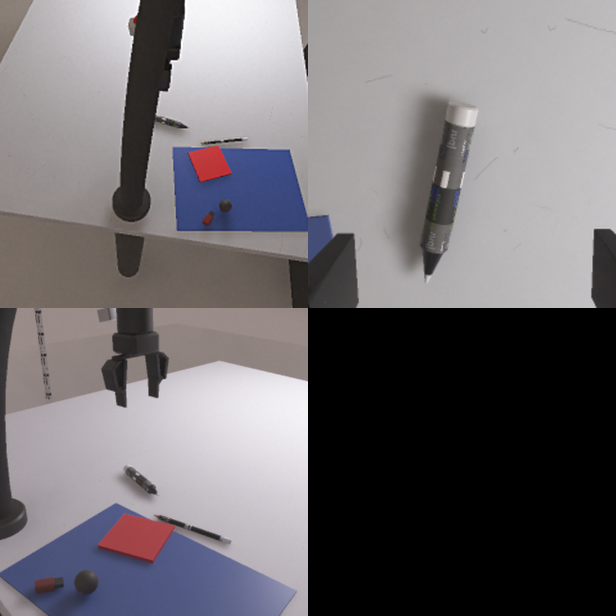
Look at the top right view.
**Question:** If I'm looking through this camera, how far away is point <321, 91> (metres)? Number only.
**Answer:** 0.276

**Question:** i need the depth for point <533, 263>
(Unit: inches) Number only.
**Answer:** 11.7

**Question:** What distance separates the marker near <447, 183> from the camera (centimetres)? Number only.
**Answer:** 26.8

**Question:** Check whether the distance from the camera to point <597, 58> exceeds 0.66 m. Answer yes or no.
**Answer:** No

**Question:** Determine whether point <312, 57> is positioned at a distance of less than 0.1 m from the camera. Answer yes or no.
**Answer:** No

